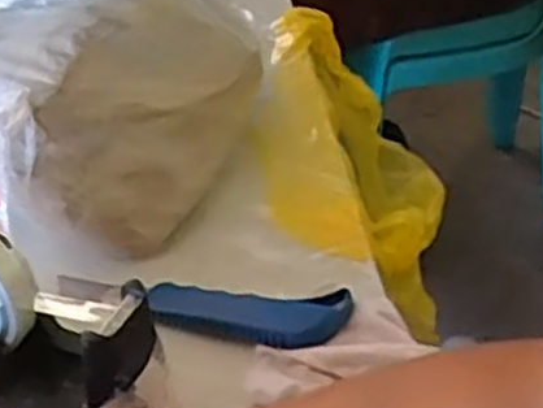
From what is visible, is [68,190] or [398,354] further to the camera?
[68,190]

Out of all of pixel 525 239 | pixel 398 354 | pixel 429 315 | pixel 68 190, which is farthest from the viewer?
pixel 525 239

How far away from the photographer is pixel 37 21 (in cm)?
59.6

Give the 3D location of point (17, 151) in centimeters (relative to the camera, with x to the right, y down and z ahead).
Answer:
(-14.8, -3.1, 53.9)

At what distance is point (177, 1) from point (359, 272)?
8.53 inches

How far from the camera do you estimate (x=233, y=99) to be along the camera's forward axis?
641 millimetres

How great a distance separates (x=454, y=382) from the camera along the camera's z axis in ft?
1.151

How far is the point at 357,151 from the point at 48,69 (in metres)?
0.350

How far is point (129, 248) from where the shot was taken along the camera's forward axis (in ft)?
1.873

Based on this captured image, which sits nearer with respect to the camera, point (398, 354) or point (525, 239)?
point (398, 354)

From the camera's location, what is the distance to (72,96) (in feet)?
1.816

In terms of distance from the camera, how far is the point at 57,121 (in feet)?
1.787

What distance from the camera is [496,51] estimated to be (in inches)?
54.27

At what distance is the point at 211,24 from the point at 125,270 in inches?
6.96

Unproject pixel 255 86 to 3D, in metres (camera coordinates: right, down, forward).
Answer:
(-0.012, -0.083, 0.667)

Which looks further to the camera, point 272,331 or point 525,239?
point 525,239

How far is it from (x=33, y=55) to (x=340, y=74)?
1.012 feet

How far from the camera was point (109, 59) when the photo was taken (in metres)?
0.577

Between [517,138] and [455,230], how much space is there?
34.2 cm

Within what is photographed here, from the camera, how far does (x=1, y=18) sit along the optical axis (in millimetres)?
606

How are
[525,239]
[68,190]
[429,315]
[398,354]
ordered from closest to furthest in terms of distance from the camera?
[398,354] → [68,190] → [429,315] → [525,239]

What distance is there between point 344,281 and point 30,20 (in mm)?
264

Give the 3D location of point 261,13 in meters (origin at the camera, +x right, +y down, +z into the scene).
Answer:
(-0.009, -0.168, 0.834)
